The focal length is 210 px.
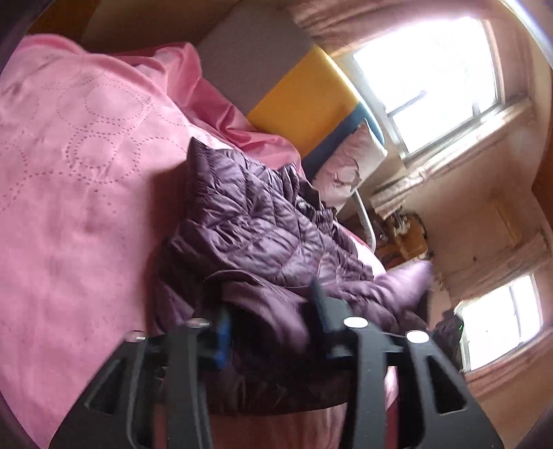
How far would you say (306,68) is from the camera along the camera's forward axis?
71.2cm

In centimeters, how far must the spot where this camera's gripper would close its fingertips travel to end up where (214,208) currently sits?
11.3

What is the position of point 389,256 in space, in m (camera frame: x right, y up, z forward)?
(1.233, -0.292, 2.089)

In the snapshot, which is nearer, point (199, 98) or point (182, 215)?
point (182, 215)

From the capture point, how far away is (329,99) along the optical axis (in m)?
0.843

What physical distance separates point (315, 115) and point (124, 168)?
91.5 centimetres

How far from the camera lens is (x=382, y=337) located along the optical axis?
0.224 ft

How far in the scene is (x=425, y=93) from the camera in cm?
104.2

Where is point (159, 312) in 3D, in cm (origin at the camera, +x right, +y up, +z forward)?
(-9.6, -6.9, 14.8)

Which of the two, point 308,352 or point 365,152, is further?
point 365,152

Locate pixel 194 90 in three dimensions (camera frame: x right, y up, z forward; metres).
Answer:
(-0.304, 0.522, 0.631)

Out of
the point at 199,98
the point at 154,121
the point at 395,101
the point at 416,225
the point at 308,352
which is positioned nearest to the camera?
the point at 308,352

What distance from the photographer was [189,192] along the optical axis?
0.677 feet

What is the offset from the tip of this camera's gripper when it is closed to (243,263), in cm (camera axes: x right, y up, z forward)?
(-3.0, 0.3, 6.3)

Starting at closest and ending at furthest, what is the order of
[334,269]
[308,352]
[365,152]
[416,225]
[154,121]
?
[308,352] → [154,121] → [334,269] → [365,152] → [416,225]

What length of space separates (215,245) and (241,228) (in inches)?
1.71

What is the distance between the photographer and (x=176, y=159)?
249mm

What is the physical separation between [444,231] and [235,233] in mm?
3346

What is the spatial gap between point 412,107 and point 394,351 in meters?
1.770

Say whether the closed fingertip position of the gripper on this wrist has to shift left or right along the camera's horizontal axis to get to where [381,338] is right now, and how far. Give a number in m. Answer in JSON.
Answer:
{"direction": "right", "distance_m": 0.041}

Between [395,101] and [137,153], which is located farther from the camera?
[395,101]

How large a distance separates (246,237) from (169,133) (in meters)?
0.198

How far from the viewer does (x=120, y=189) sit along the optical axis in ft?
0.569

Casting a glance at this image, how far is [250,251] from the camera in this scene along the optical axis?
0.208 metres

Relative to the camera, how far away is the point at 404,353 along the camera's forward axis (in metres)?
0.062

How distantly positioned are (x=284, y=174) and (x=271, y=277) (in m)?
0.232

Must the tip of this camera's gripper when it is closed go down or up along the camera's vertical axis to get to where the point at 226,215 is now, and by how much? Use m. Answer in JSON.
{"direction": "up", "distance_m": 0.050}
